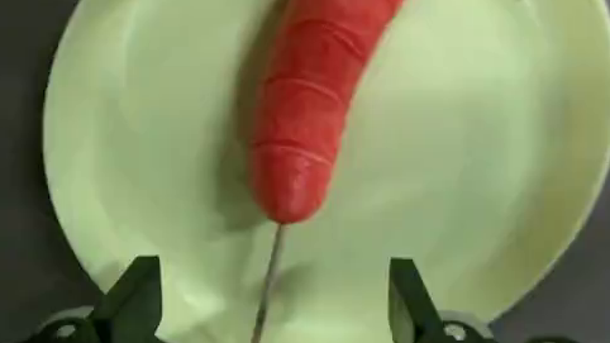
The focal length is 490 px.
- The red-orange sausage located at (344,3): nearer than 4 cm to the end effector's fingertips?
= Nope.
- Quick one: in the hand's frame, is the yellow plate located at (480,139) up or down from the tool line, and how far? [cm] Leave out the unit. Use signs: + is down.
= -3.8
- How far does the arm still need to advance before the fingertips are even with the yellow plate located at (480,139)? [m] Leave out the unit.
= 0.032
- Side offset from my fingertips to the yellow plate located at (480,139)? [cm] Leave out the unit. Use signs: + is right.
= +7.3
